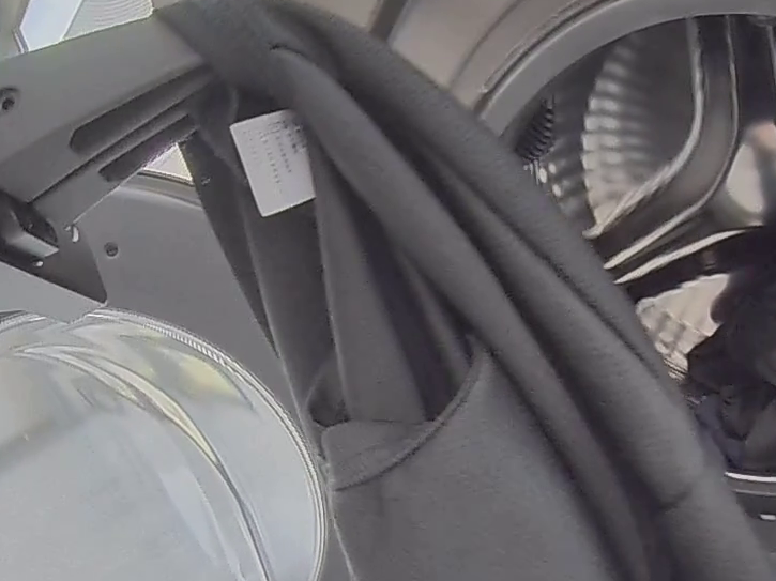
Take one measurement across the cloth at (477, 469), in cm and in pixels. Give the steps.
Actual span ≈ 7.4 cm
Edge pixels: (334, 523), (679, 394)
Span in pixels = √((679 - 334)² + (523 - 394)²) = 368 px
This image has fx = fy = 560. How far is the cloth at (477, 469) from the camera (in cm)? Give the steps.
Distance from the camera = focal length × actual span / span in pixels = 560 × 7.4 / 368 = 11.3 cm
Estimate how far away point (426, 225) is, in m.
0.106
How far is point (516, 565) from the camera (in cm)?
10.5
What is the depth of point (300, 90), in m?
0.104
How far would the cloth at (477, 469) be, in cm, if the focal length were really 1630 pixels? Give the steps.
Distance from the camera = focal length × actual span / span in pixels = 1630 × 7.4 / 368 = 32.8 cm
